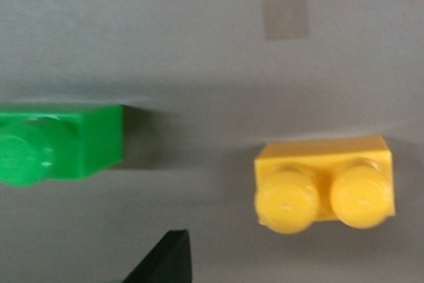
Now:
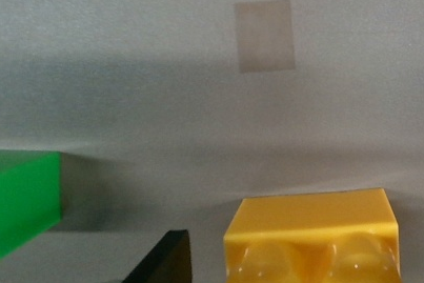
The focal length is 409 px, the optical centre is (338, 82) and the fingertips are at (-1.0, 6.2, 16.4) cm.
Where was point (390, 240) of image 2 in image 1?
[384, 164]
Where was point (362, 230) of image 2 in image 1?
[362, 156]
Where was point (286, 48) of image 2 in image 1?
[303, 22]
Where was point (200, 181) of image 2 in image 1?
[233, 128]
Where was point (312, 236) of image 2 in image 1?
[323, 161]
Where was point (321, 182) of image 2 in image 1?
[330, 130]
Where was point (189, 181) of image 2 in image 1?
[225, 128]
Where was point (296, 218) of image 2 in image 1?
[310, 150]
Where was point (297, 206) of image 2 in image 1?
[311, 145]
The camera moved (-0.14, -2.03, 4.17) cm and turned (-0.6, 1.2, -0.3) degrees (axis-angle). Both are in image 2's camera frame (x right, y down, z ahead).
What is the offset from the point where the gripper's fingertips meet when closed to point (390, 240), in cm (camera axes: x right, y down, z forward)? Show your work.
In image 1: (384, 164)
Lens distortion: small
Without the rotation = (384, 164) rotated by (0.6, -1.2, 0.3) degrees = (375, 160)
Shift in y = 160 - 240 = -80 px
Pixels from centre = 160 - 82 = 78 px
Depth = (focal length * move down - pixels from centre * move ahead) / shift = (409 * (-2.03) - 78 * 4.17) / (-80) = (-830.27 - 325.26) / (-80) = -1155.53 / (-80) = 14.4 cm
Right of the camera = (x - centre x) * depth / focal length = (390 - 338) * 14.4 / 409 = 1.8 cm
Down from the camera = (y - centre y) * depth / focal length = (240 - 82) * 14.4 / 409 = 5.6 cm
Offset = (right, down, depth) - fingertips = (1.8, 5.6, 14.4) - (-1.0, 6.2, 16.4) = (2.8, -0.6, -2.0) cm
Between the fingers? maybe
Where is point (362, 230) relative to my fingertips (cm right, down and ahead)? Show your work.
In image 1: (362, 156)
Lens distortion: small
Without the rotation = (362, 156) rotated by (0.6, -1.2, 0.3) degrees = (353, 152)
Shift in y = 152 - 230 = -78 px
Pixels from centre = 152 - 82 = 70 px
Depth = (focal length * move down - pixels from centre * move ahead) / shift = (409 * (-2.03) - 70 * 4.17) / (-78) = (-830.27 - 291.9) / (-78) = -1122.17 / (-78) = 14.4 cm
Right of the camera = (x - centre x) * depth / focal length = (362 - 338) * 14.4 / 409 = 0.8 cm
Down from the camera = (y - centre y) * depth / focal length = (230 - 82) * 14.4 / 409 = 5.2 cm
Offset = (right, down, depth) - fingertips = (0.8, 5.2, 14.4) - (-1.0, 6.2, 16.4) = (1.8, -1.0, -2.0) cm
Between the fingers? maybe
